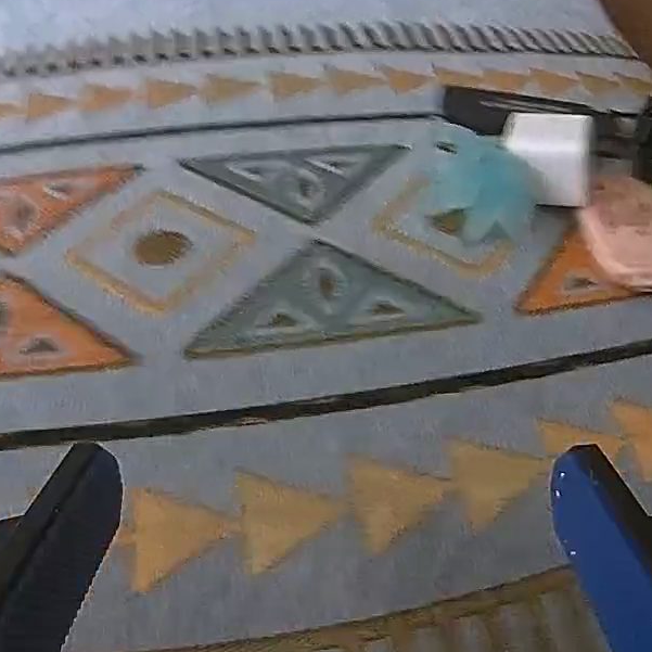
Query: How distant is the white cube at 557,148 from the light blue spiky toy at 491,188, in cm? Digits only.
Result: 2.7
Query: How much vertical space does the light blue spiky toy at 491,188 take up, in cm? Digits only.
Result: 2.2
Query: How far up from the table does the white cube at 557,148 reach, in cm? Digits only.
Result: 3.3
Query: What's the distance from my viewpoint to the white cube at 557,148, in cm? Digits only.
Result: 21.2
